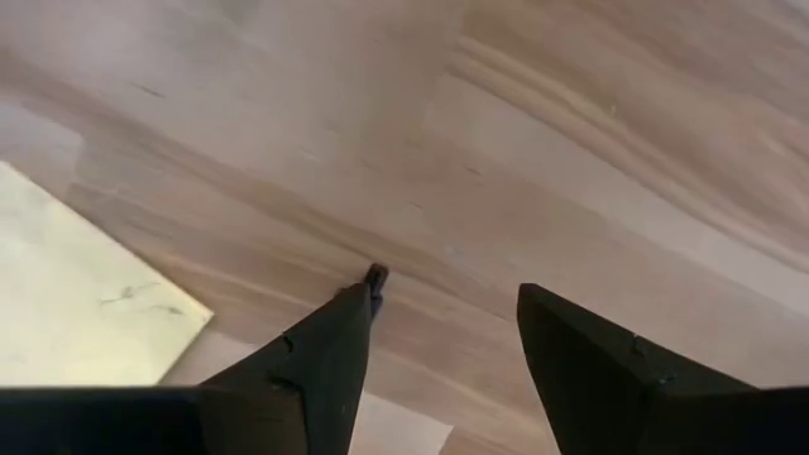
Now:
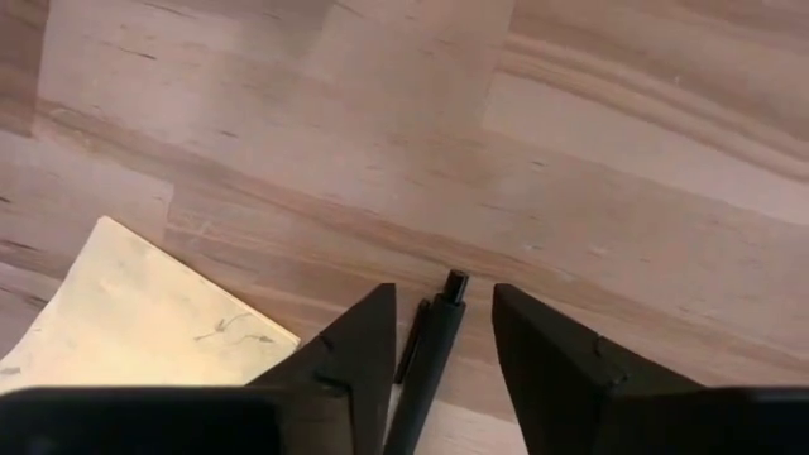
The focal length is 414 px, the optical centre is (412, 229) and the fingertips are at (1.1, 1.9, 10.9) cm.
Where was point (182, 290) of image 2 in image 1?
[87, 249]
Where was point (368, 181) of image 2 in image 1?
[298, 163]
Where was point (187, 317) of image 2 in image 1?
[90, 279]
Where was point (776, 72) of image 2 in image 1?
[699, 118]
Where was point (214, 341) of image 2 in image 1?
[118, 307]
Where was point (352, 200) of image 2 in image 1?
[279, 181]
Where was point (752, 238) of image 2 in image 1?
[663, 276]
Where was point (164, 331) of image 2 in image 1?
[63, 291]
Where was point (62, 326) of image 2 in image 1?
out of view
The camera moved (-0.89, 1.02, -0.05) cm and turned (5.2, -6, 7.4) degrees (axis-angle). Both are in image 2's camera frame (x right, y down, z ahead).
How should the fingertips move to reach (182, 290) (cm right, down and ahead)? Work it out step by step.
Same point in image 1: (87, 249)
Lens distortion: small
Without the rotation = (87, 249) rotated by (-5.2, 6, -7.4) degrees = (156, 321)
Shift in y = 321 - 290 = 31 px
Pixels from centre = 321 - 229 = 92 px
Depth = (focal length * move down - pixels from centre * move ahead) / shift = (414 * 1.02 - 92 * (-0.05)) / 31 = (422.28 - (-4.6)) / 31 = 426.88 / 31 = 13.8 cm
Right of the camera = (x - centre x) * depth / focal length = (182 - 412) * 13.8 / 414 = -7.7 cm
Down from the camera = (y - centre y) * depth / focal length = (290 - 229) * 13.8 / 414 = 2.0 cm
Offset = (right, down, depth) - fingertips = (-7.7, 2.0, 13.8) - (1.1, 1.9, 10.9) = (-8.8, 0.1, 2.9) cm
Would the fingertips close on that exact spot? no
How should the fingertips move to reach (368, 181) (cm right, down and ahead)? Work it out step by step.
Same point in image 1: (298, 163)
Lens distortion: small
Without the rotation = (298, 163) rotated by (-5.2, 6, -7.4) degrees = (339, 214)
Shift in y = 214 - 181 = 33 px
Pixels from centre = 214 - 229 = -15 px
Depth = (focal length * move down - pixels from centre * move ahead) / shift = (414 * 1.02 - (-15) * (-0.05)) / 33 = (422.28 - 0.75) / 33 = 421.53 / 33 = 12.8 cm
Right of the camera = (x - centre x) * depth / focal length = (368 - 412) * 12.8 / 414 = -1.4 cm
Down from the camera = (y - centre y) * depth / focal length = (181 - 229) * 12.8 / 414 = -1.5 cm
Offset = (right, down, depth) - fingertips = (-1.4, -1.5, 12.8) - (1.1, 1.9, 10.9) = (-2.5, -3.4, 1.9) cm
Would the fingertips close on that exact spot? no
